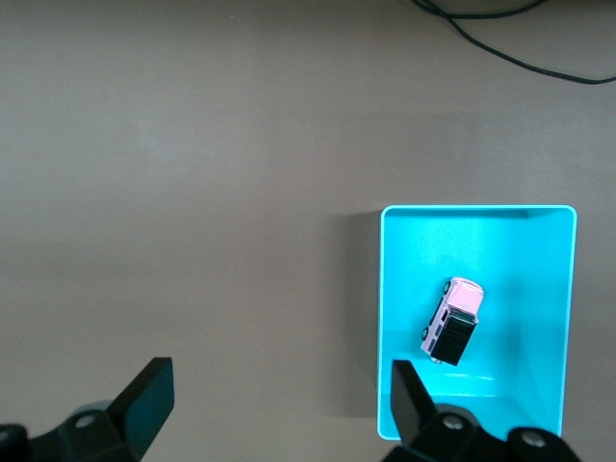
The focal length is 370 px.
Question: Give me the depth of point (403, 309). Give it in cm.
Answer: 58.9 cm

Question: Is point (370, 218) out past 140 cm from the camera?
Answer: No

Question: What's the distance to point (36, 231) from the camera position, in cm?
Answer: 61.8 cm

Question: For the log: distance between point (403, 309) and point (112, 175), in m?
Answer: 0.514 m

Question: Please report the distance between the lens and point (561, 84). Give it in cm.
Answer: 53.1 cm

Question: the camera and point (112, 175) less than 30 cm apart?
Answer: No

